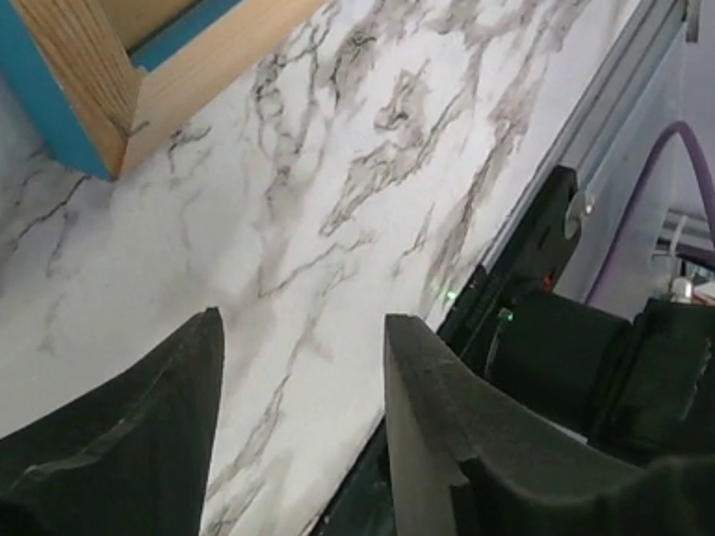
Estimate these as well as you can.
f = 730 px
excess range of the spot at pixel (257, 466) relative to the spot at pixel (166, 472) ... 16.1 centimetres
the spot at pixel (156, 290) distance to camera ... 18.8 centimetres
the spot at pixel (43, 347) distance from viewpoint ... 16.4 centimetres
